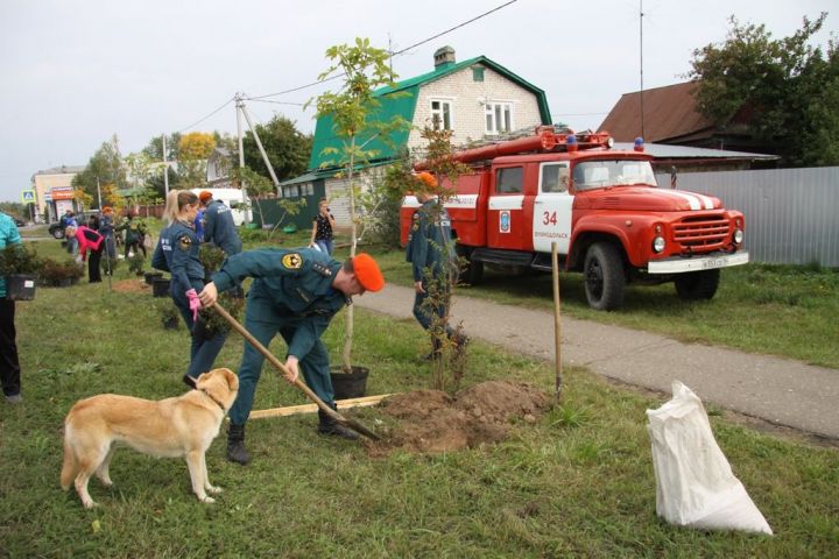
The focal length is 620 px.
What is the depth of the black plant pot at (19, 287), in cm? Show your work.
Edge pixels: (7, 287), (36, 287)
Real size: about 24.6 cm
Apparent size = 36 - 7 = 29 px
Distance = focal length * real size / apparent size = 620 * 24.6 / 29 = 525.9 cm
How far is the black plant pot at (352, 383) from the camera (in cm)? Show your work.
Edge pixels: (330, 375), (369, 375)
Real size: about 34.1 cm
Apparent size = 369 - 330 = 39 px
Distance = focal length * real size / apparent size = 620 * 34.1 / 39 = 542.1 cm
